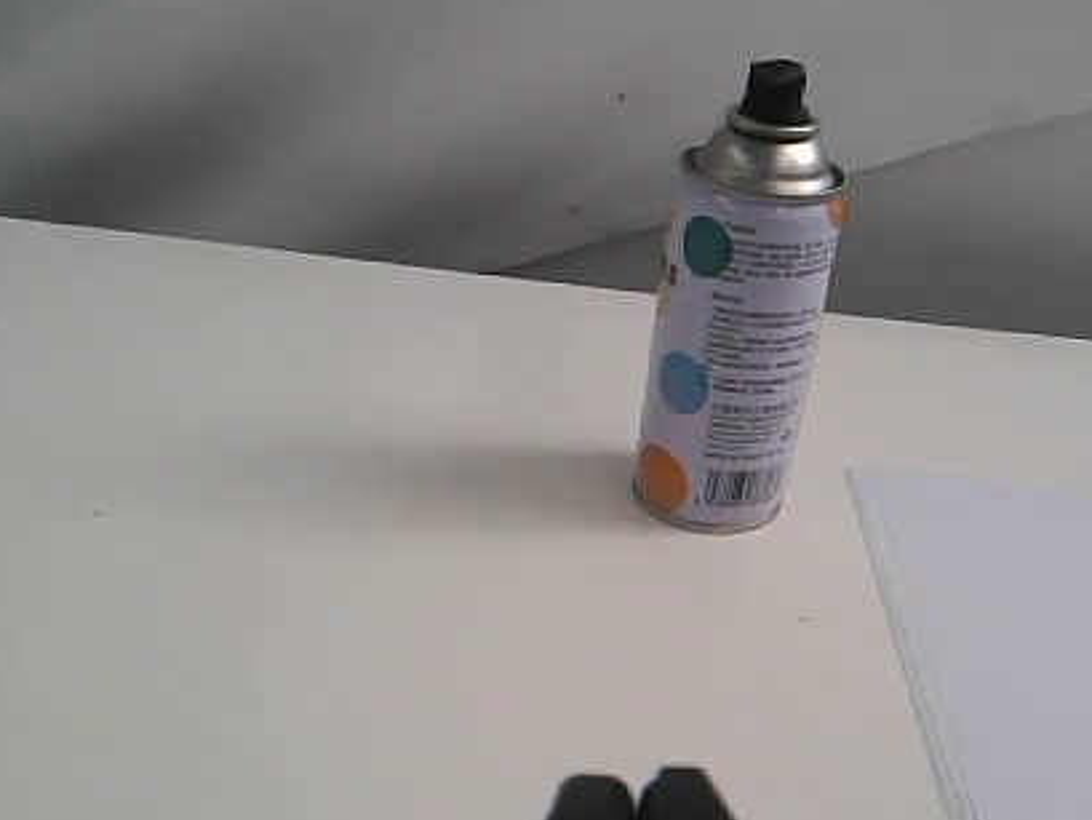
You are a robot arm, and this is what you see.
The spray can is approximately 6 centimeters in width.
The physical length of the spray can comes to roughly 17 centimeters.
